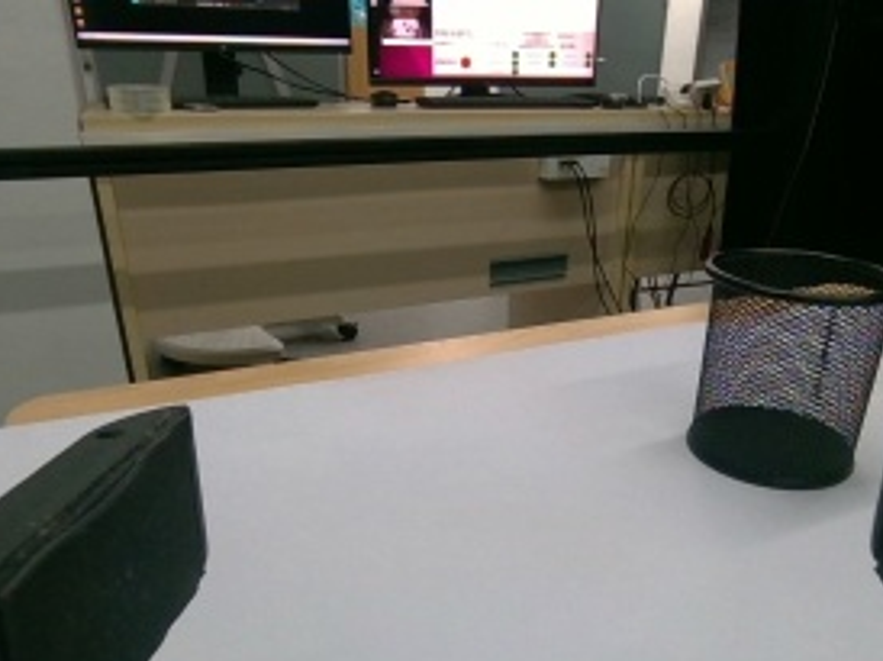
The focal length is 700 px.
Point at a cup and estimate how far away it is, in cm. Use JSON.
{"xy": [800, 314], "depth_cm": 30.1}
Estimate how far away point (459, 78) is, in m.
1.749
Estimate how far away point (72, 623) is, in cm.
6.5
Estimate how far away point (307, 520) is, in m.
0.307
